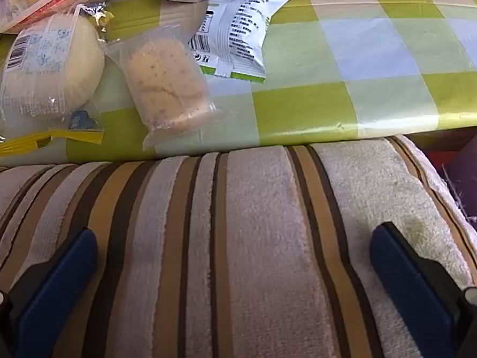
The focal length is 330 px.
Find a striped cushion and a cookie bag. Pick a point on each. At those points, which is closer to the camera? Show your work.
Striped cushion: pixel (234, 339), depth: about 8.4 cm
Cookie bag: pixel (169, 88), depth: about 17.5 cm
Compare the depths: 8.4 < 17.5
Closer to the camera: striped cushion
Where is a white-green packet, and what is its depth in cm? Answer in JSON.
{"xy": [225, 46], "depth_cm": 18.6}
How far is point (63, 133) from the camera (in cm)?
16.0
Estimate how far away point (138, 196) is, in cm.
13.4
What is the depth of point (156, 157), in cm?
17.6
